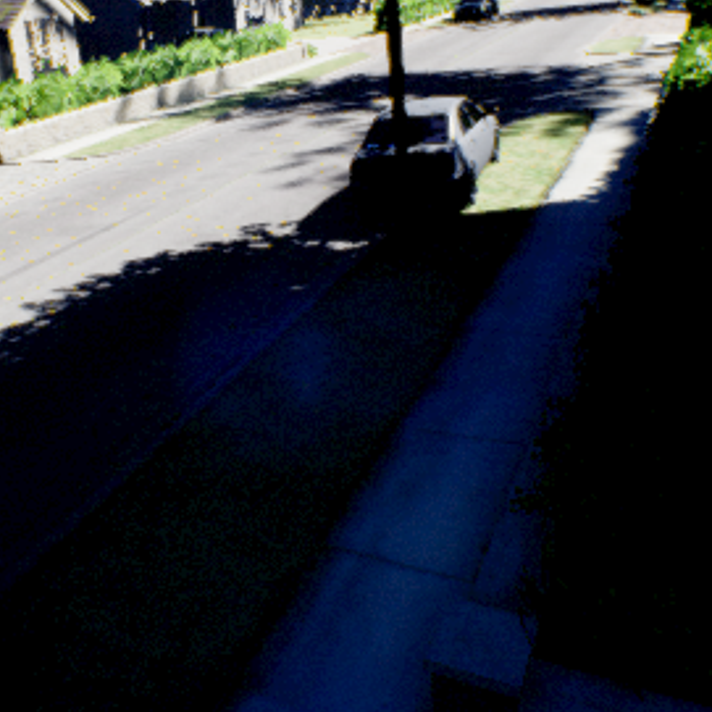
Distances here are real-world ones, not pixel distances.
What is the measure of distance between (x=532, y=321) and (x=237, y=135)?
14590mm

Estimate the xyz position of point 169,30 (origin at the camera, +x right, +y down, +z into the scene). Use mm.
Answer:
(-10987, -19402, 46935)

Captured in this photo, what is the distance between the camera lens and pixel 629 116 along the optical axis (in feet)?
65.0

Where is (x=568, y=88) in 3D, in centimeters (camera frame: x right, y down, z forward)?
(614, -782, 2448)

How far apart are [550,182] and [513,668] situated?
474 inches

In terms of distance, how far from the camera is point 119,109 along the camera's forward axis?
25456mm

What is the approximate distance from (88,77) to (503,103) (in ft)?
41.6

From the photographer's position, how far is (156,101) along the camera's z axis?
89.5ft

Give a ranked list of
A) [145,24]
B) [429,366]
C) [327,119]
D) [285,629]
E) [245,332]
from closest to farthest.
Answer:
[285,629]
[429,366]
[245,332]
[327,119]
[145,24]

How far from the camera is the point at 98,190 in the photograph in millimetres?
17577

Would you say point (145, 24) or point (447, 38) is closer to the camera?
point (447, 38)

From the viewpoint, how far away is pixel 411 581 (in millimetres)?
6214

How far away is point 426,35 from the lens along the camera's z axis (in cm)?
4410

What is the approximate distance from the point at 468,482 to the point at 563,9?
51516 mm

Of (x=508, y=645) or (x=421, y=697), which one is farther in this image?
(x=421, y=697)

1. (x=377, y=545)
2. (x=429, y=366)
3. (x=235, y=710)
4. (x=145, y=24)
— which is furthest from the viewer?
(x=145, y=24)

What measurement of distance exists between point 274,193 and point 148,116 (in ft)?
39.4

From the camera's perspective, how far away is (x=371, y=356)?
9.35 metres

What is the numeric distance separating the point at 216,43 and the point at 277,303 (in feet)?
81.0

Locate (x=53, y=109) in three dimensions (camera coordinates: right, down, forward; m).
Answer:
(-8.98, -7.33, 23.41)

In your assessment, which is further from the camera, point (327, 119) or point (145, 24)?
point (145, 24)

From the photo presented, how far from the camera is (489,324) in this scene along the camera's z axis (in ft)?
32.6

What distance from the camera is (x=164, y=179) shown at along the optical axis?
18040mm
